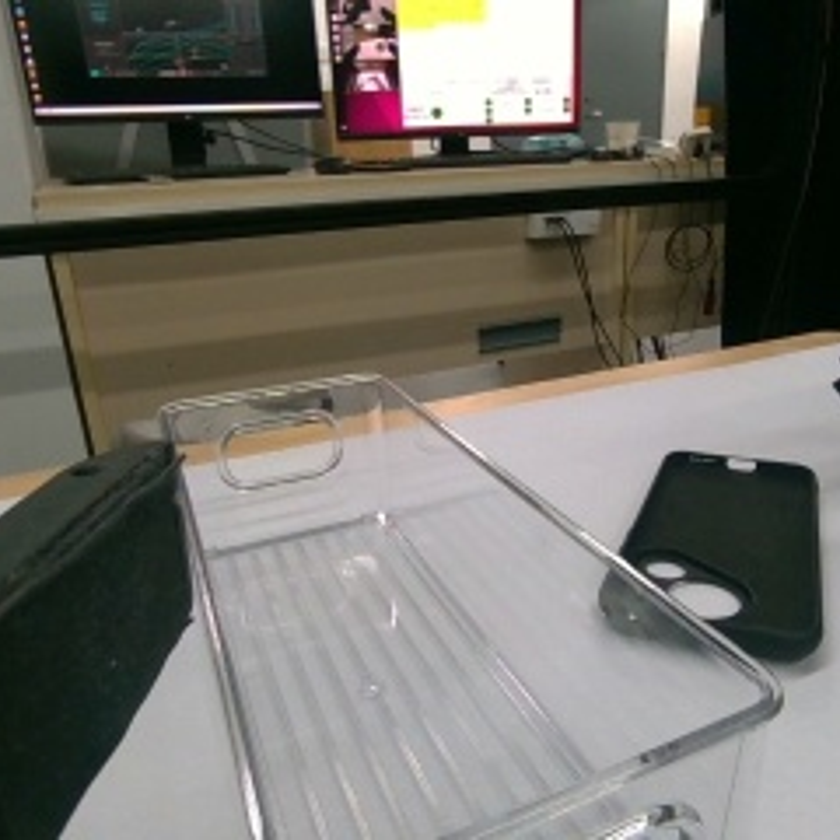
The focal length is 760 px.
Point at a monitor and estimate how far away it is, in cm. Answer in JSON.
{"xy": [449, 68], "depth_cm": 176.9}
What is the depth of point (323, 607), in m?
0.308
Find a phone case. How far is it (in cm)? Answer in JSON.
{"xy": [722, 533], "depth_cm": 34.8}
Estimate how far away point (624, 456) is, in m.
0.444
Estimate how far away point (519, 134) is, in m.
1.851
